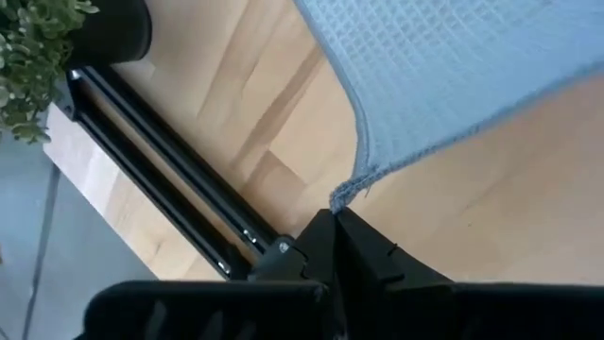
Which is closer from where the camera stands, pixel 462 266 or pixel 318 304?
pixel 318 304

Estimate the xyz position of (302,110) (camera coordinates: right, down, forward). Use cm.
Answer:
(0.1, -4.7, 24.7)

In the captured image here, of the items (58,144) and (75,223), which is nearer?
(58,144)

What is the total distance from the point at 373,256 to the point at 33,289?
2984 millimetres

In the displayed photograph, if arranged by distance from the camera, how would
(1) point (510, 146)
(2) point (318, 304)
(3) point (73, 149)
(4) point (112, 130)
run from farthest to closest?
(3) point (73, 149) → (4) point (112, 130) → (1) point (510, 146) → (2) point (318, 304)

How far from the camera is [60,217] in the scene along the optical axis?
5.733 ft

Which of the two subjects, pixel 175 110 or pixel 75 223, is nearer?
pixel 175 110

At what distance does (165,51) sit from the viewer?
292 millimetres

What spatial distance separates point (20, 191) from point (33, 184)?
0.179 metres

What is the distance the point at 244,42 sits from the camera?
254mm

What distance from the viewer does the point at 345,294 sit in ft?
0.276

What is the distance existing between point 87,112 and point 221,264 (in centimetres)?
23.4

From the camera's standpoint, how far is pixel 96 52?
0.259 metres

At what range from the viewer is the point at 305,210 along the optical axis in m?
0.269

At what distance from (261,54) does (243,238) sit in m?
0.164

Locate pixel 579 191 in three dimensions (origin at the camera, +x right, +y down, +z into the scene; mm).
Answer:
(167, 13, 181)

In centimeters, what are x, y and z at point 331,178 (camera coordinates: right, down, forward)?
(2.4, 0.7, 25.1)

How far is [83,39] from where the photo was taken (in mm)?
242

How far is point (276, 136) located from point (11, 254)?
2890 millimetres

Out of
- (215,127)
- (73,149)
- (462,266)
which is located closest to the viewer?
(462,266)

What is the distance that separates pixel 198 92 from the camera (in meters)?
0.288

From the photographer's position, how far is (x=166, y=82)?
302mm

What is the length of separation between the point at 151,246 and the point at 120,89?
0.190m
